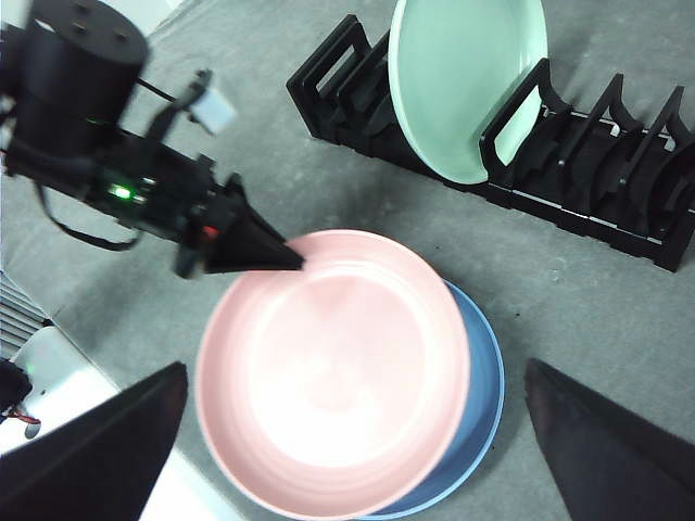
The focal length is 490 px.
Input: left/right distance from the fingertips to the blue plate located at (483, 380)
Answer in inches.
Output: Lining my fingers up with the blue plate located at (483, 380) takes a sideways move of 3.7 in right.
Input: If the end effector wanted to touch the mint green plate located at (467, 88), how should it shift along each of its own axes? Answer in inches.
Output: In the end effector's own frame, reaching the mint green plate located at (467, 88) takes a move of 3.9 in right, 2.2 in up and 14.3 in forward.
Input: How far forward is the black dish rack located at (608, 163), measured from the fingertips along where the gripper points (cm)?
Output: Only counting the approach direction, the black dish rack located at (608, 163) is forward of the fingertip plane by 31.8 cm.
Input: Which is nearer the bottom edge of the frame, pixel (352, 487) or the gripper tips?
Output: Pixel (352, 487) is closer to the bottom edge than the gripper tips.
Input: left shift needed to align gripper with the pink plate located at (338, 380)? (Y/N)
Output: Y
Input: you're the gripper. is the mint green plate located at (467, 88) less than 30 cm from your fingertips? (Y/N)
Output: N
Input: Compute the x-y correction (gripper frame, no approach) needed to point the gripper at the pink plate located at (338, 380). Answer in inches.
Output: In the gripper frame, pointing the fingers straight at the pink plate located at (338, 380) calls for a shift of 0.5 in left and 5.7 in down.
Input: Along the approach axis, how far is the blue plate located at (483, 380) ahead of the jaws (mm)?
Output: The along-axis distance from the fingertips to the blue plate located at (483, 380) works out to 206 mm.
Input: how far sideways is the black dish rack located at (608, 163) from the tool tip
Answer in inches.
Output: The lateral offset of the black dish rack located at (608, 163) from the gripper fingertips is 8.5 in right.
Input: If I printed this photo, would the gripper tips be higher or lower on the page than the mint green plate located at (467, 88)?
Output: The gripper tips are lower in the photo.
